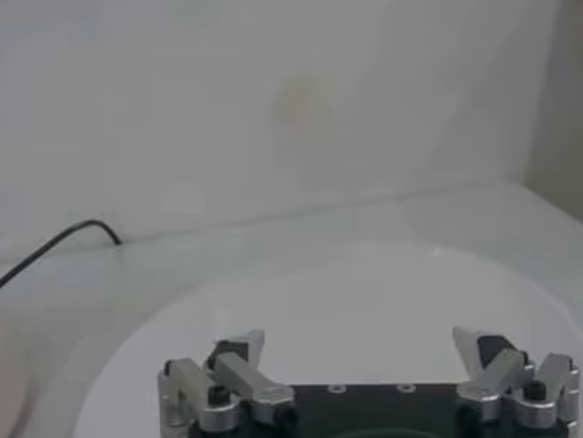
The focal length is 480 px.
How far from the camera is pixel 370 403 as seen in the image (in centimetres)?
15.1

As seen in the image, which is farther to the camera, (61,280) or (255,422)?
(61,280)

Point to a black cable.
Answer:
(45, 249)

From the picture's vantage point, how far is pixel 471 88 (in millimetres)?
575

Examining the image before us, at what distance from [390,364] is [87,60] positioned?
0.485 meters

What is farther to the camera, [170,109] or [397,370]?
[170,109]

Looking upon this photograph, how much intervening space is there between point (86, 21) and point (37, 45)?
6.5 cm

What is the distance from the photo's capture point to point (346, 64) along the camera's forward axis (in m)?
0.570

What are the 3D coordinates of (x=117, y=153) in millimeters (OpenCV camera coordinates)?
(-211, -79, 610)

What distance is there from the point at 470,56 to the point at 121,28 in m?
0.407

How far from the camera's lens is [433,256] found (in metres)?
0.397

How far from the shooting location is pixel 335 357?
0.336 m

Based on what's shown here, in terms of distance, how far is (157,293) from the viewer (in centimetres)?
49.3

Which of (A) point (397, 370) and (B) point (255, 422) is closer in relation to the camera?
(B) point (255, 422)

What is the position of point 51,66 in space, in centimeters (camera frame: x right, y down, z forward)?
(-27.4, -17.5, 58.2)

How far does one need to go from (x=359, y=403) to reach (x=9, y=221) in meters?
0.622

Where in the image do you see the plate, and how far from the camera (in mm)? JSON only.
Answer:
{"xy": [349, 296], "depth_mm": 400}

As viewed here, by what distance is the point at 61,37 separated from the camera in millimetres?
571

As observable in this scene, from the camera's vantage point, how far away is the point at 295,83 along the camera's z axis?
578 mm
